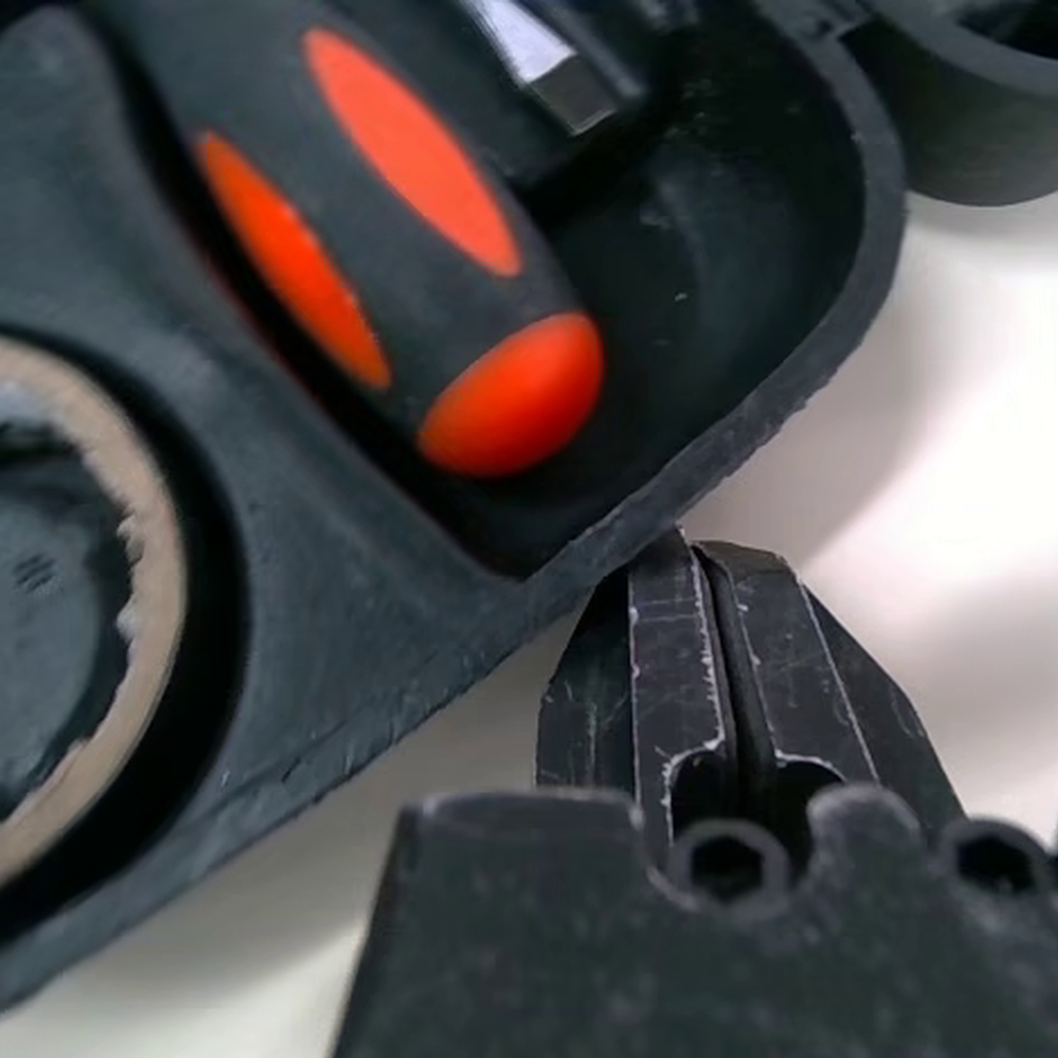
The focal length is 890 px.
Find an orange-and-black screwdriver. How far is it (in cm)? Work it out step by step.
Position in the image: (401, 253)
Edge pixels: (266, 277), (446, 124)
Apparent size = sqrt((446 - 266)**2 + (277 - 124)**2) = 236 px
Actual size ~ 2.7 cm
Depth = focal length * actual size / apparent size = 890 * 2.7 / 236 = 10.2 cm
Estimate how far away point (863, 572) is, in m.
0.115
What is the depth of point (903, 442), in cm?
12.0
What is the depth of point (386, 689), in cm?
8.8
